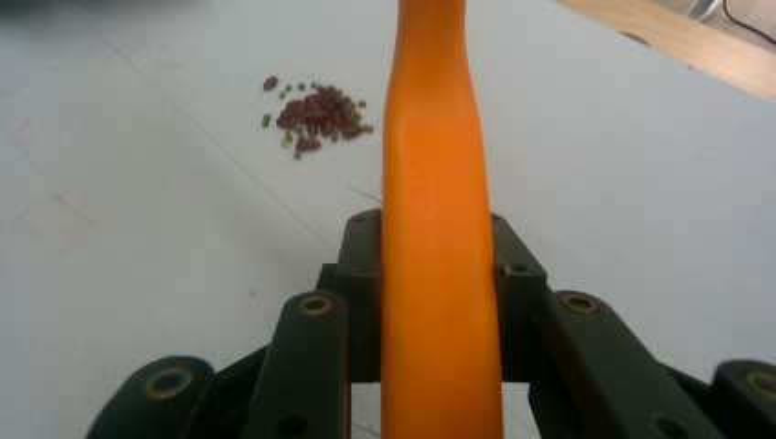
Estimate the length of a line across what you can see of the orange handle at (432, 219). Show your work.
Physical span ≈ 2.3 cm
Edge pixels: (383, 221), (489, 218)
Span in the image = √((489 - 383)² + (221 - 218)²) = 106 px
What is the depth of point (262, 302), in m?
0.211
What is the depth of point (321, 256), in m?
0.224
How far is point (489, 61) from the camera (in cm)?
30.8
